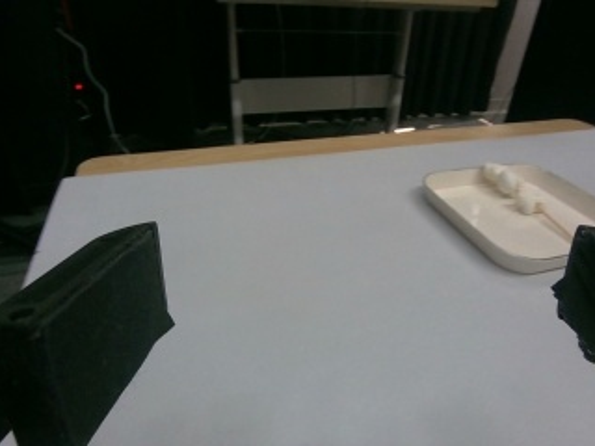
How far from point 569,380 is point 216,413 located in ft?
0.641

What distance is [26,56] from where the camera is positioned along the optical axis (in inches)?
49.62

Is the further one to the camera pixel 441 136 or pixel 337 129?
pixel 337 129

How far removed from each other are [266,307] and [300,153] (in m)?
0.303

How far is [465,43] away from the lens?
2457 millimetres

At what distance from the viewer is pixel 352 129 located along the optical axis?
237.3cm

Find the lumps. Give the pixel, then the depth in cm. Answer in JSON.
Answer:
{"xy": [510, 184], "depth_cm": 40.0}

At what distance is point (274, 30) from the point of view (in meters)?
1.910

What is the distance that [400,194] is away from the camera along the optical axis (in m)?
0.402

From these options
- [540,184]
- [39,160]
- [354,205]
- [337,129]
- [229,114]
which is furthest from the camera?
[337,129]

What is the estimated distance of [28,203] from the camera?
1426 millimetres

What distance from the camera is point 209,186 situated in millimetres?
409

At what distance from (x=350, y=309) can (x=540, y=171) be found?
0.955 feet

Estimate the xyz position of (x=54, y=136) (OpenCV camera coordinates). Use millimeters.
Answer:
(-799, -285, 1379)

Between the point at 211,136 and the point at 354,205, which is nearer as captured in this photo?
the point at 354,205

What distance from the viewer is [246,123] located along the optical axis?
2238mm

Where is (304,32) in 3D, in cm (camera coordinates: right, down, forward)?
(3.3, -91.9, 194.3)

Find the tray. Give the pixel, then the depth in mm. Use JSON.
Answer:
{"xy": [488, 244], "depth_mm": 303}

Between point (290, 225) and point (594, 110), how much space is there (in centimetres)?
111.9
